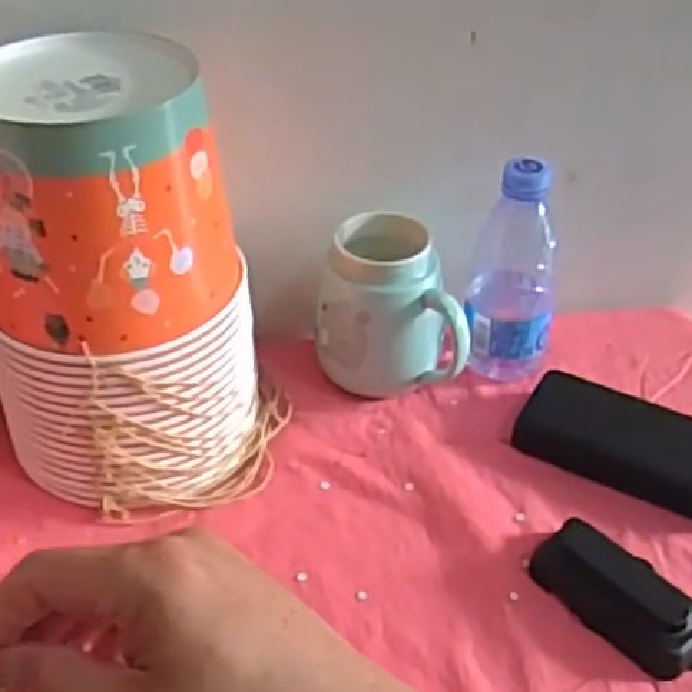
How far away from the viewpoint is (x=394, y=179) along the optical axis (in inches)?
27.27

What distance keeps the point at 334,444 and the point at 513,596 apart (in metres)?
0.163

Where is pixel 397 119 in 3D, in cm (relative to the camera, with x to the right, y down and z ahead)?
(3.5, -15.5, 67.4)

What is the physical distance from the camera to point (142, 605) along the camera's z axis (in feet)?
1.031

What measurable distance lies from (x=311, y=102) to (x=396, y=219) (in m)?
0.097

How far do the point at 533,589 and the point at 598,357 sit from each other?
0.798ft

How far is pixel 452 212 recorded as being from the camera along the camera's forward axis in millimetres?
710

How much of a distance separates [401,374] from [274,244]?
0.129 meters

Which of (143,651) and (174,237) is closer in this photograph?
(143,651)

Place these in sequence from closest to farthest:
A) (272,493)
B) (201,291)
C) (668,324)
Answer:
1. (201,291)
2. (272,493)
3. (668,324)

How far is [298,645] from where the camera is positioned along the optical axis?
1.068ft

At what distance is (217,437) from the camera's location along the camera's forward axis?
0.632m

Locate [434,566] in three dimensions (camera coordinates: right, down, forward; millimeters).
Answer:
(54, 134, 589)

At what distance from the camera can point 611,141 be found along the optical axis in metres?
0.725

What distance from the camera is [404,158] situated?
687mm

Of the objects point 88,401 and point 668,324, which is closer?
point 88,401

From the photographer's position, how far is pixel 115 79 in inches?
21.95

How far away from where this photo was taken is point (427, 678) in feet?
1.743

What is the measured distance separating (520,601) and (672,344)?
0.956 feet

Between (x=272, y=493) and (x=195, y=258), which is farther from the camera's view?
(x=272, y=493)

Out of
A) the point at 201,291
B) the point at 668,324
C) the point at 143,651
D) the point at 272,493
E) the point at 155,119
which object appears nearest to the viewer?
the point at 143,651

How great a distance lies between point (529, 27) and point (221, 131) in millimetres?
215

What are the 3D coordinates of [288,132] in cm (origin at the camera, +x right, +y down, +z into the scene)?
(-3.8, -14.4, 66.3)
